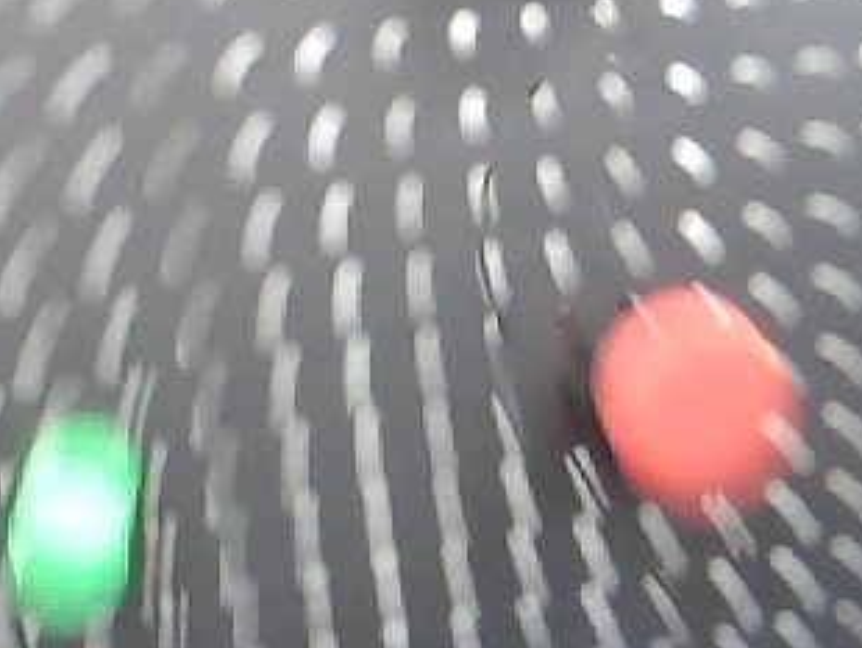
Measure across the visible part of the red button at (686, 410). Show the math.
Physical size ≈ 3.7 cm
Endpoints: (623, 474), (763, 335)
Size in the image = √((763 − 623)² + (474 − 335)²) = 197 px
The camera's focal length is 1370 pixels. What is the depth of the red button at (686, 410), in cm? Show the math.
Depth = focal length × physical size / size in the image = 1370 × 3.7 / 197 = 25.7 cm
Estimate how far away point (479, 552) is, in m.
0.28
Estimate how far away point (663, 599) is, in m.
0.29
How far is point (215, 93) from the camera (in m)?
0.25
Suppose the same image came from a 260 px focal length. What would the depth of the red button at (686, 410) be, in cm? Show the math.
Depth = focal length × physical size / size in the image = 260 × 3.7 / 197 = 4.9 cm
